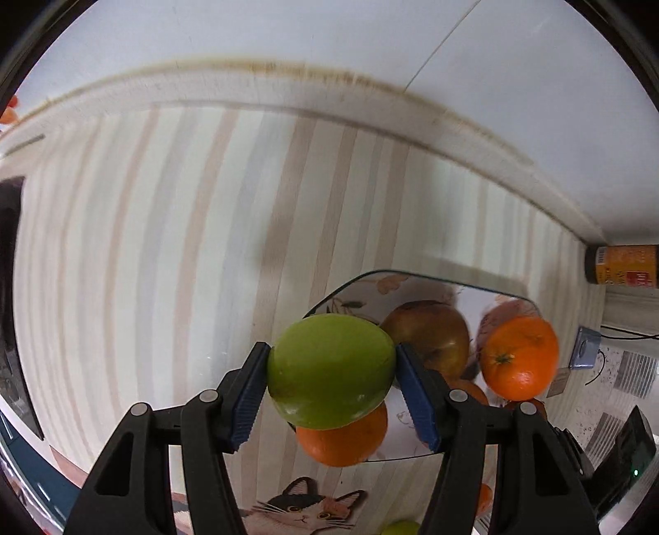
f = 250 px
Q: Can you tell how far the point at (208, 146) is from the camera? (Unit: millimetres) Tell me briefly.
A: The depth of the point at (208, 146) is 162 mm.
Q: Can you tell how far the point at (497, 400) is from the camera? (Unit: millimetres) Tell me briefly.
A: The depth of the point at (497, 400) is 210 mm.
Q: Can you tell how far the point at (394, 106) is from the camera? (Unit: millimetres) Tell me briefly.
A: The depth of the point at (394, 106) is 146 mm.
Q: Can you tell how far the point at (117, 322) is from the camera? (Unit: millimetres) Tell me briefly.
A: The depth of the point at (117, 322) is 155 mm.
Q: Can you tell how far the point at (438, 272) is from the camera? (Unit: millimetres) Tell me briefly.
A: The depth of the point at (438, 272) is 199 mm.
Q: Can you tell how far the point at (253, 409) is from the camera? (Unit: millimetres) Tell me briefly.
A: The depth of the point at (253, 409) is 81 mm.
